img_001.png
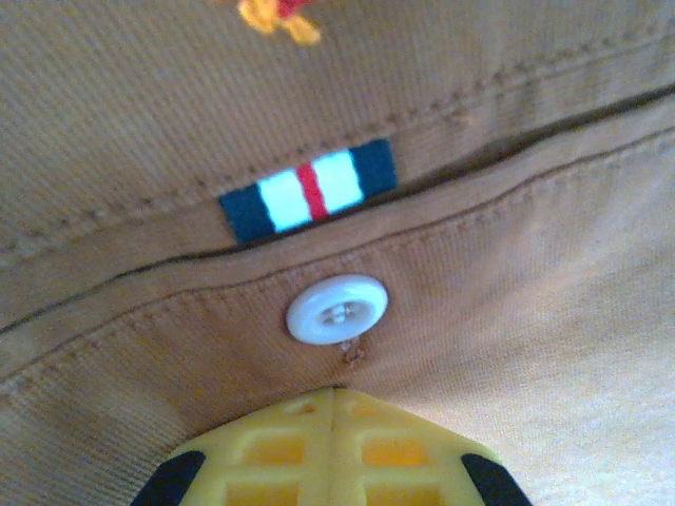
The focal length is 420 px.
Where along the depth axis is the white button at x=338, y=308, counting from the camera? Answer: Depth: 6.9 cm.
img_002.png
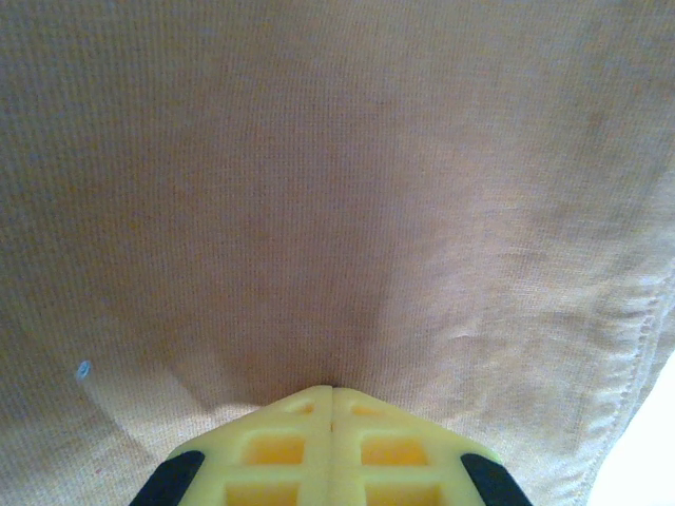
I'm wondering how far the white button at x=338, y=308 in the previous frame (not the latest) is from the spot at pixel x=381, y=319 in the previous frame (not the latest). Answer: Best guess: 1.1 cm.
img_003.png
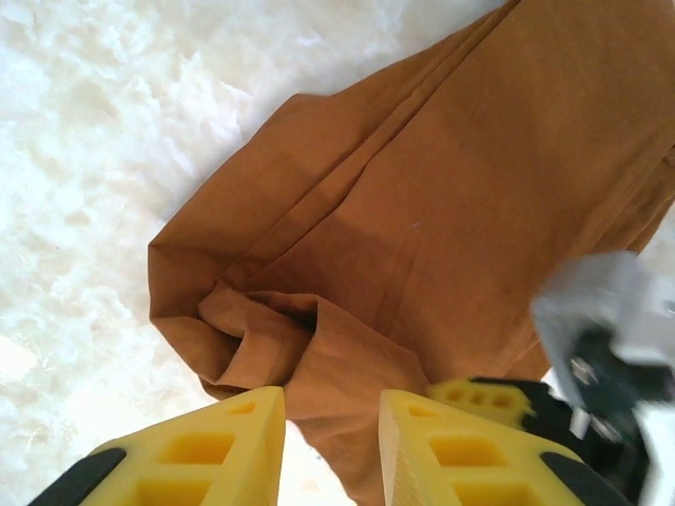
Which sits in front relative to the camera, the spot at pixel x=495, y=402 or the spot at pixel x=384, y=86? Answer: The spot at pixel x=495, y=402 is nearer.
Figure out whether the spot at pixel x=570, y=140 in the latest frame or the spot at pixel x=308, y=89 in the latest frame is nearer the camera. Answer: It looks like the spot at pixel x=308, y=89 in the latest frame is nearer.
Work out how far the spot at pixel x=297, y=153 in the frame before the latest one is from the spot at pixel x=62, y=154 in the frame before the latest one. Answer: roughly 4.3 cm
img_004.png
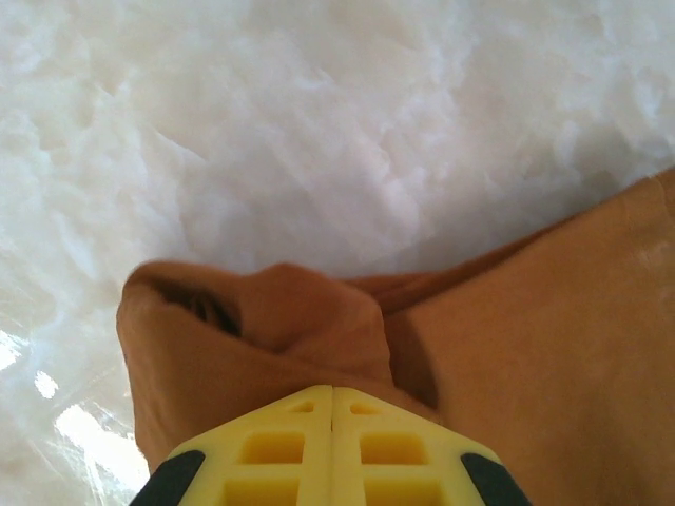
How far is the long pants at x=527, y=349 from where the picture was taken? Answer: 18.8 cm, roughly.
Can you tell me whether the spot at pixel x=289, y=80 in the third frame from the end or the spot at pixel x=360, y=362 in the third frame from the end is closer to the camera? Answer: That's the spot at pixel x=289, y=80 in the third frame from the end.
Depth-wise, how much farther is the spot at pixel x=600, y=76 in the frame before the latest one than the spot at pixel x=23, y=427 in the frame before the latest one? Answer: 8.4 cm behind.
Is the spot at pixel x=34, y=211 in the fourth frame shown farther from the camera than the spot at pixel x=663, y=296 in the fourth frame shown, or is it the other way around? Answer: The more distant is the spot at pixel x=663, y=296 in the fourth frame shown.
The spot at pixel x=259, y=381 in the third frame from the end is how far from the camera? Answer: Depth: 9.7 cm.
